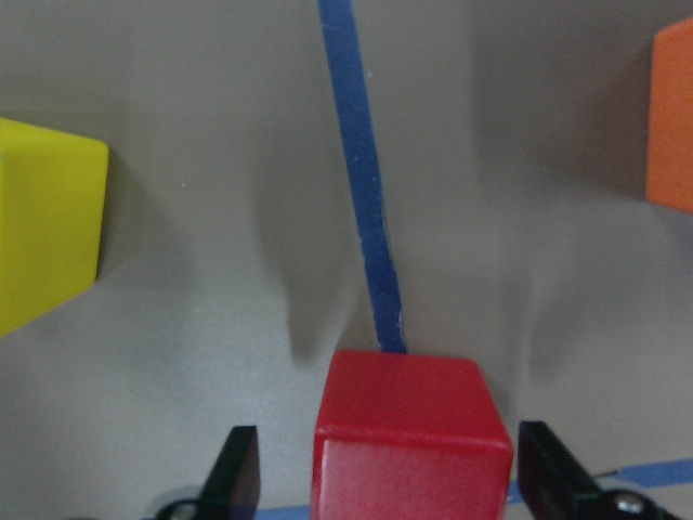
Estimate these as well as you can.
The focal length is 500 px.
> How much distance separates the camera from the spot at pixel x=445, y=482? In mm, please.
124
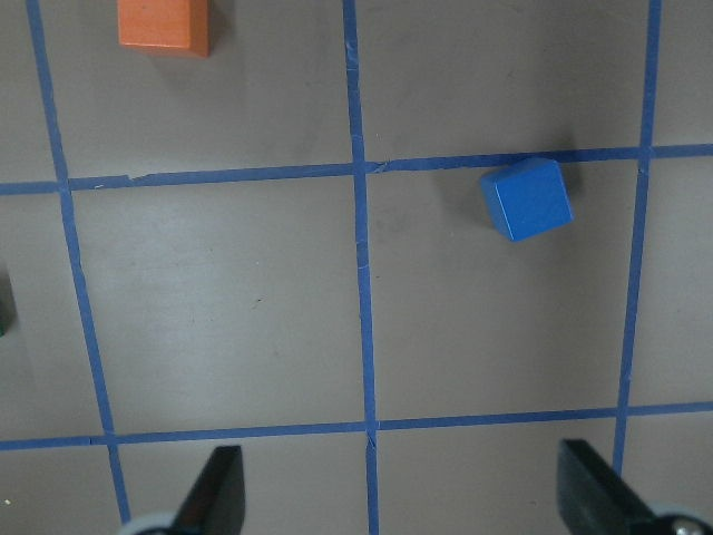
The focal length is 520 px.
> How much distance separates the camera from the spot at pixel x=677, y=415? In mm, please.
486
